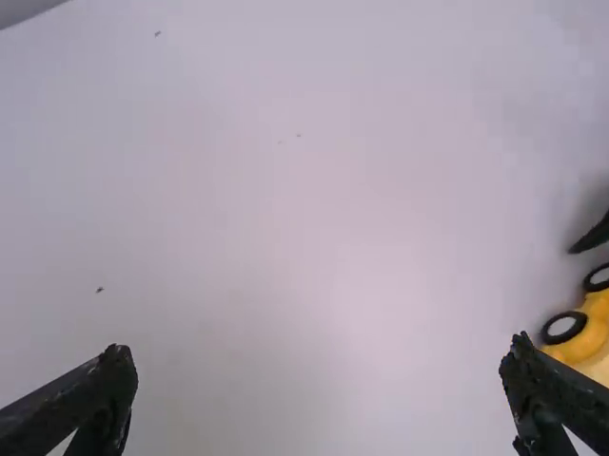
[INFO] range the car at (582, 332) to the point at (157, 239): 9.8 in.
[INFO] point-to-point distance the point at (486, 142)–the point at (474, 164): 0.8 in.
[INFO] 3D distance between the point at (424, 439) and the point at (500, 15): 12.6 in.
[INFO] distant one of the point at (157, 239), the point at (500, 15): The point at (500, 15).
